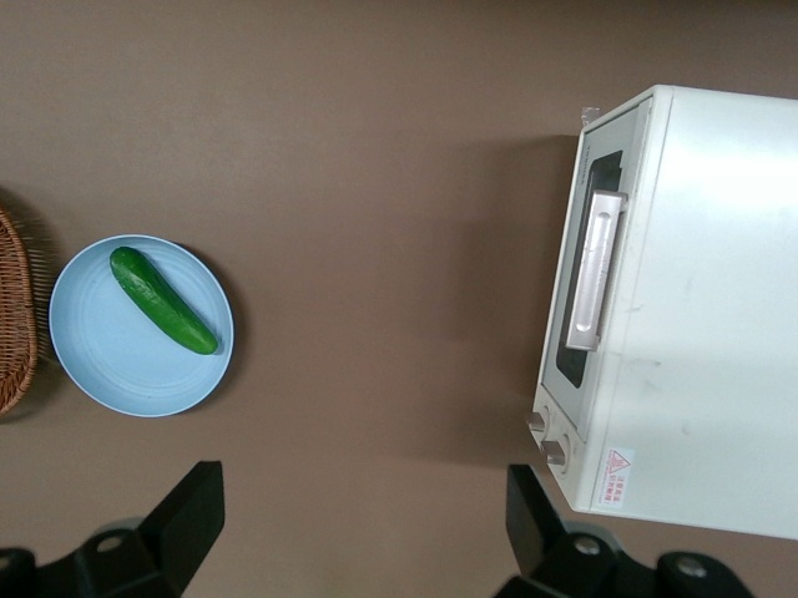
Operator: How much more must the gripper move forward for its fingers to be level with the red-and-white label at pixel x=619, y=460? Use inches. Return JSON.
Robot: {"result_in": 9.3}
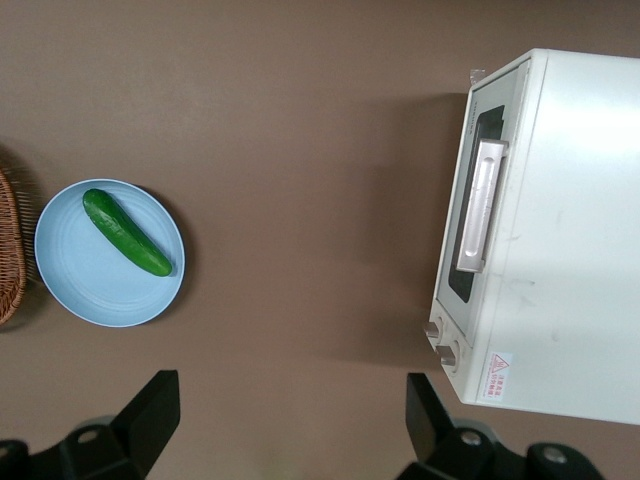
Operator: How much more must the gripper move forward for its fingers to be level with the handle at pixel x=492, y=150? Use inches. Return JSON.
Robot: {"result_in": 9.2}
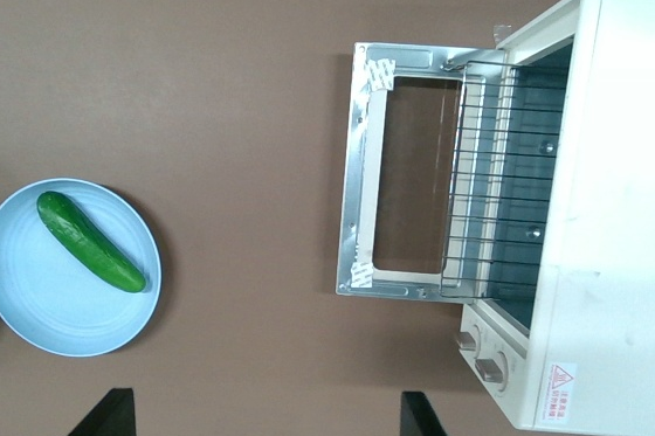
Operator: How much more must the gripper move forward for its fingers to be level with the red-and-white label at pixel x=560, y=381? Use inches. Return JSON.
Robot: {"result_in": 8.1}
